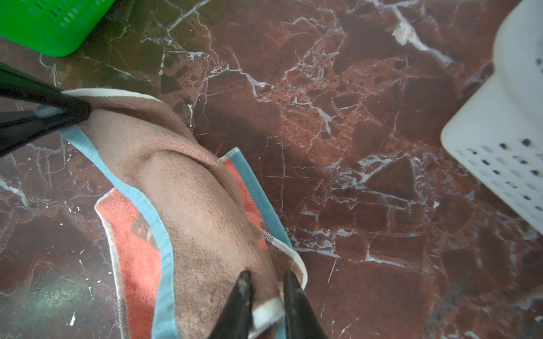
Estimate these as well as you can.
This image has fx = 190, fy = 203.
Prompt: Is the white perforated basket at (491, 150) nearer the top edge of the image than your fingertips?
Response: yes

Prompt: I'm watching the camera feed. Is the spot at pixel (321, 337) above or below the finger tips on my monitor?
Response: below

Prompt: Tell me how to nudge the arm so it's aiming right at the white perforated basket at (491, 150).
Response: 152 millimetres to the right and 42 millimetres up

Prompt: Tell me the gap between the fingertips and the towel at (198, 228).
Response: ~55 millimetres

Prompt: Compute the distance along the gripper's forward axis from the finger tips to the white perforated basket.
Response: ~56 millimetres

